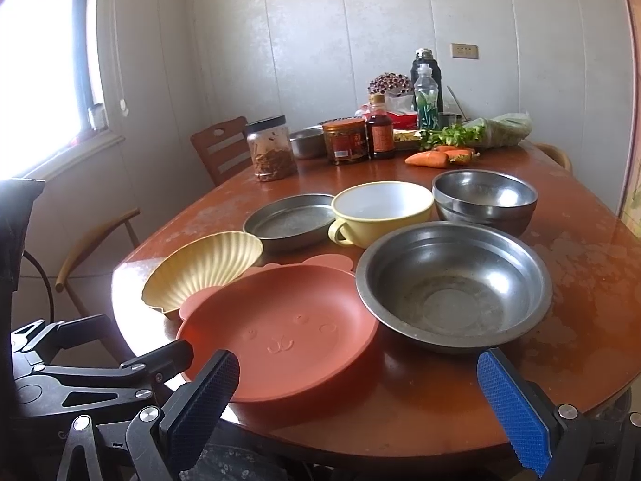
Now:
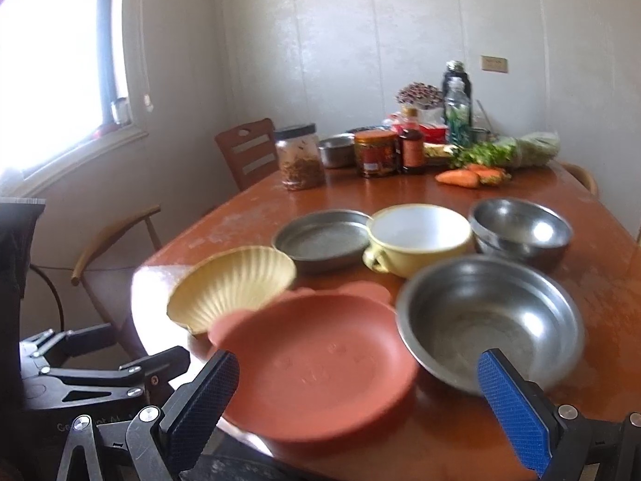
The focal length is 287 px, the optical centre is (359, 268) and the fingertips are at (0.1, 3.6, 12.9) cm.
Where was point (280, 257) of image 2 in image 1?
[250, 239]
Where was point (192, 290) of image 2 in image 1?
[166, 276]
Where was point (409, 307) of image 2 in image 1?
[368, 271]
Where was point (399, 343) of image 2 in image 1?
[360, 306]
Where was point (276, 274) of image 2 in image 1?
[246, 255]
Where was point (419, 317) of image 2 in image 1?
[381, 282]
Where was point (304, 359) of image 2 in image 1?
[269, 329]
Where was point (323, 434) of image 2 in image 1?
[285, 394]
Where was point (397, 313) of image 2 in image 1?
[357, 277]
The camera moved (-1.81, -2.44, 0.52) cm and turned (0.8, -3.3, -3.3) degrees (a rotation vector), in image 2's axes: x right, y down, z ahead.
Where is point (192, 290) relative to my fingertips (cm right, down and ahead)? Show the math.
In image 1: (166, 276)
Lens distortion: too large to triangulate
Estimated depth ≈ 30.1 cm
Right of the camera ≈ -20.0 cm
Down from the camera ≈ 2.6 cm
From the fingertips = (right, down, depth) − fingertips = (-20.0, 2.6, 30.1) − (0.1, 3.6, 12.9) = (-20.1, -1.0, 17.2) cm
Would the fingertips close on that exact spot? no
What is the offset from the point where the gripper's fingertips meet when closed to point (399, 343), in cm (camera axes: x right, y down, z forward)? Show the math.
In image 1: (360, 306)
Lens distortion: too large to triangulate
Estimated depth ≈ 20.8 cm
Right of the camera ≈ 2.9 cm
Down from the camera ≈ 5.6 cm
From the fingertips = (right, down, depth) − fingertips = (2.9, 5.6, 20.8) − (0.1, 3.6, 12.9) = (2.8, 2.0, 7.9) cm
Would the fingertips close on that exact spot? no
